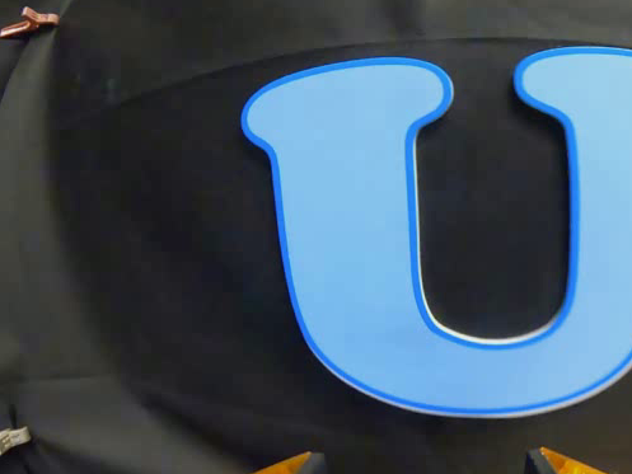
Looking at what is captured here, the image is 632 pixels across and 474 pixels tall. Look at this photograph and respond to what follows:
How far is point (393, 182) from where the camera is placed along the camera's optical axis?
0.920ft

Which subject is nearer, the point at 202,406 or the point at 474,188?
the point at 474,188

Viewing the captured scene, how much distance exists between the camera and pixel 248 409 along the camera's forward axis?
0.414 m

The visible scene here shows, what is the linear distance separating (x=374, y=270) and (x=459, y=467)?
23.8 centimetres

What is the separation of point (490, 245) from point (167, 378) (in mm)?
420

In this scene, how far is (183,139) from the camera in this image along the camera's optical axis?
1.223 feet

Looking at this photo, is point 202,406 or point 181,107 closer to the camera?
point 181,107

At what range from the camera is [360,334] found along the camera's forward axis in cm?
31.5

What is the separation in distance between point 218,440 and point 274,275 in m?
0.298

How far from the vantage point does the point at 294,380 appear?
368 mm

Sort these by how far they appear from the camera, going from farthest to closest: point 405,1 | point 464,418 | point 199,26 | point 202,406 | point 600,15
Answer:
point 202,406
point 199,26
point 464,418
point 405,1
point 600,15

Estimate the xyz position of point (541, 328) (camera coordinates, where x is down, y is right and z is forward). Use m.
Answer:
(0.072, 0.158, 0.249)

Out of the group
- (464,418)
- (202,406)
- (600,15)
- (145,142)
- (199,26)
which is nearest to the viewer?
(600,15)

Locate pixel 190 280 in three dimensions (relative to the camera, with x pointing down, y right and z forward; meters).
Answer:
(0.045, -0.130, 0.402)

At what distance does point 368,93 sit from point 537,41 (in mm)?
126

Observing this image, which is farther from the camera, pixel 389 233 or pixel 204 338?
pixel 204 338

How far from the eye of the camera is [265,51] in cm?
31.8

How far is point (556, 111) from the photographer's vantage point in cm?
21.9

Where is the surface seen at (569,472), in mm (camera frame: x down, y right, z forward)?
(93, 84, 99)

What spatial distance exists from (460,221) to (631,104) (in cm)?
15.1

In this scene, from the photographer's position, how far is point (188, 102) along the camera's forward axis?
365mm

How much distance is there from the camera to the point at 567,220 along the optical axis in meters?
0.230

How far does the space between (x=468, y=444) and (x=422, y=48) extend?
1.225 feet
